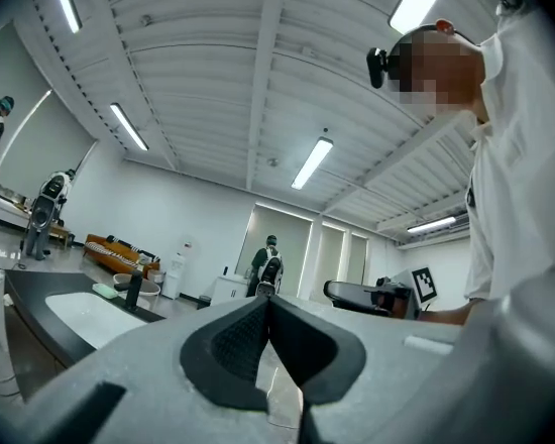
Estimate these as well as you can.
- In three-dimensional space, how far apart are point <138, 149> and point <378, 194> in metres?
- around 5.84 m
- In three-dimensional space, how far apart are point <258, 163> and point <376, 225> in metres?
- around 3.76 m
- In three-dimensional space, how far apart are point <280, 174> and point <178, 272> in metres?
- around 2.90 m
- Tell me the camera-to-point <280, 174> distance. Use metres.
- around 3.06 m
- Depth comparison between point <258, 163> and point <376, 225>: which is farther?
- point <376, 225>
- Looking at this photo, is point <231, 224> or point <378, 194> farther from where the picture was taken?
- point <231, 224>
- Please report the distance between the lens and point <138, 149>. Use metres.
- around 2.94 m
